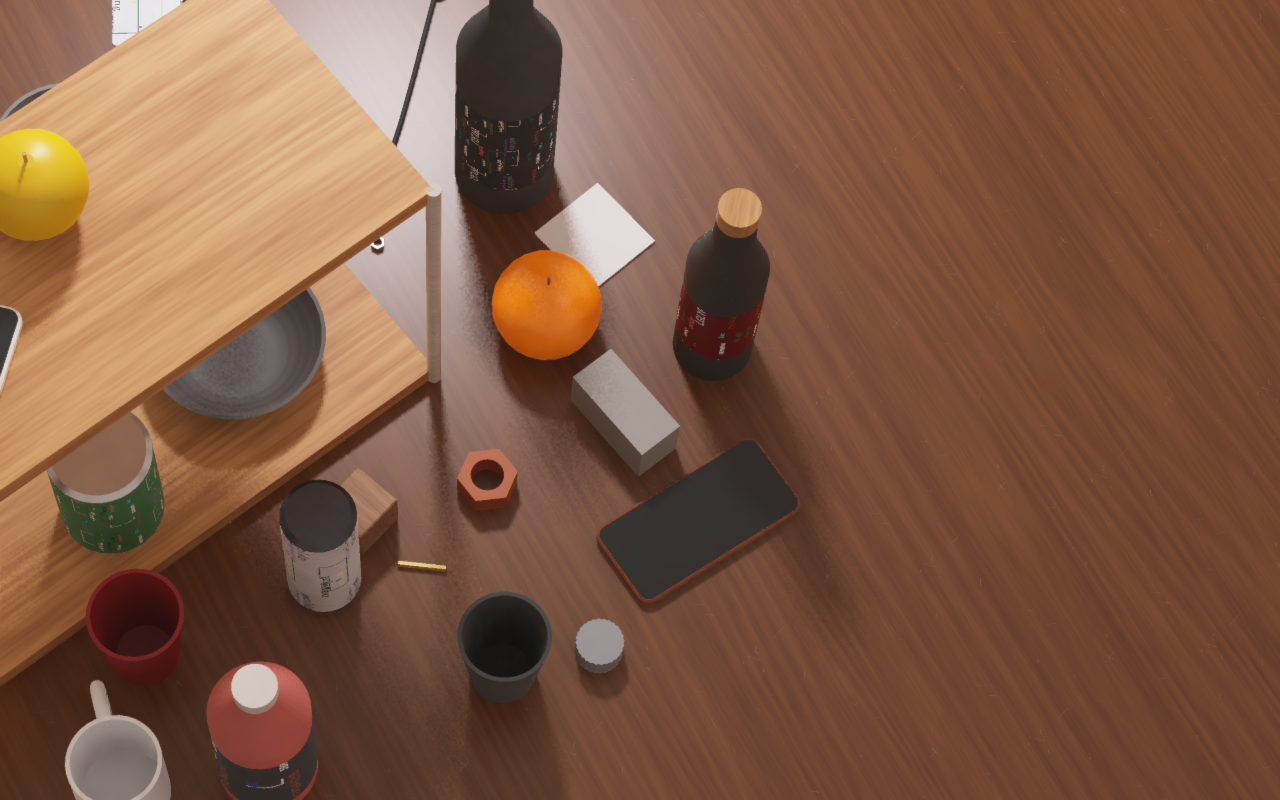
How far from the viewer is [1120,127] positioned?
242.5 cm

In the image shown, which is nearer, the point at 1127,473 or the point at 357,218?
the point at 357,218

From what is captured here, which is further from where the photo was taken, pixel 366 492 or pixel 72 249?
pixel 366 492

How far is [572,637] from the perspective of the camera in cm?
223.5

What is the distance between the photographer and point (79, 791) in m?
2.090

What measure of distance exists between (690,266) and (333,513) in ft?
1.015

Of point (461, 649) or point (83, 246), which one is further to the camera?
point (461, 649)

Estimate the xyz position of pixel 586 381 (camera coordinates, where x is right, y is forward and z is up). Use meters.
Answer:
(-0.039, 2.267, 0.014)

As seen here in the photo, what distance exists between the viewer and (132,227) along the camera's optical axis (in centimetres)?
200.0

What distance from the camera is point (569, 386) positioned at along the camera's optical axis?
231.1 cm

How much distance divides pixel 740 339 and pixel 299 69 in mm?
403

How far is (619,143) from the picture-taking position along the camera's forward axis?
2.393 m

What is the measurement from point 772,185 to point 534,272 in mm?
228

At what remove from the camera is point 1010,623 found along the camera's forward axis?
2260mm

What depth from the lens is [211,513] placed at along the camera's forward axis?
223.8 centimetres

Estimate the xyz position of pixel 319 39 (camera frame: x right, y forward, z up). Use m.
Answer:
(-0.249, 2.413, 0.280)

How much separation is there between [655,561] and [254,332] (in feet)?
1.122

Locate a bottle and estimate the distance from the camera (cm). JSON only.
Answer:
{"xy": [723, 291], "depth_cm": 218.4}
